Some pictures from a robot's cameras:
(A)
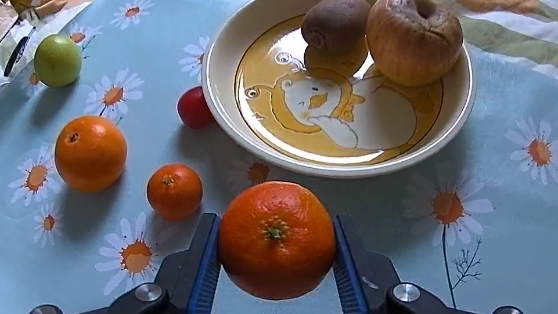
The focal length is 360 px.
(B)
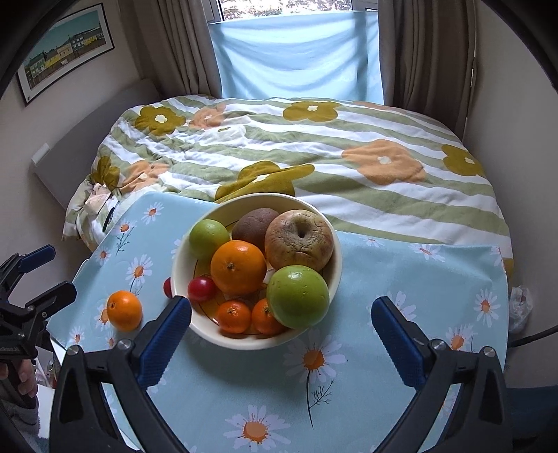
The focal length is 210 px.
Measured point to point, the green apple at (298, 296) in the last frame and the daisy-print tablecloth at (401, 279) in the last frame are 5.9 inches apart.
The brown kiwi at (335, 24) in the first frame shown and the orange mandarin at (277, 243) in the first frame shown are 8.0 inches apart.
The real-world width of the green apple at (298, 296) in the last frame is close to 2.0 inches.
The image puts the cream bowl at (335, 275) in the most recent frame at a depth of 8.2 inches.
